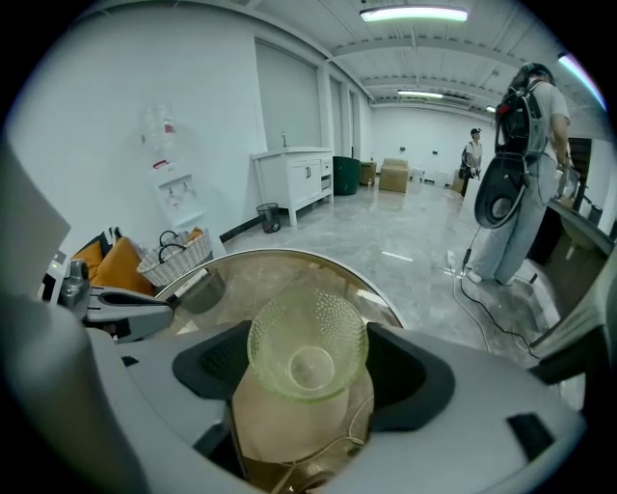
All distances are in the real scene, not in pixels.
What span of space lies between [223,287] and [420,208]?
2.537 m

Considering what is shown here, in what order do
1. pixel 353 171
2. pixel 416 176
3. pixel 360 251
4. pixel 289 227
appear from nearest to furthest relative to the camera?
pixel 360 251 < pixel 289 227 < pixel 353 171 < pixel 416 176

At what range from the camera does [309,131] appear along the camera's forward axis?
2.139 meters

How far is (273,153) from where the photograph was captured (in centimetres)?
122.4

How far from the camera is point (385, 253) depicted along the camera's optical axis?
1074 mm

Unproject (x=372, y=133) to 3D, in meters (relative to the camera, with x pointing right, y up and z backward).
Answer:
(2.221, 4.096, -3.999)

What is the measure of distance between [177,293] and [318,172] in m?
1.819

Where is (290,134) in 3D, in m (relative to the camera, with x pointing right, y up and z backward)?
(-0.265, 1.749, -1.826)

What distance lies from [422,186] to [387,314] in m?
4.728

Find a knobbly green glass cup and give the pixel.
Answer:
[307, 344]

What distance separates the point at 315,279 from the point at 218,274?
26.8cm

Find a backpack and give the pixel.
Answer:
(525, 163)

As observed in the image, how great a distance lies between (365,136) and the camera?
142.52 inches

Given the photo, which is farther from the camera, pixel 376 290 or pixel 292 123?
pixel 292 123

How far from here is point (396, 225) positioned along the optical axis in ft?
4.752

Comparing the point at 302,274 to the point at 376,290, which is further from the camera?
the point at 302,274

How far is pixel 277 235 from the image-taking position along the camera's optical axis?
146.0 centimetres

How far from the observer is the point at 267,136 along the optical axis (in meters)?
1.533

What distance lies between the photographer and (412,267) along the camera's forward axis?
91.0 centimetres
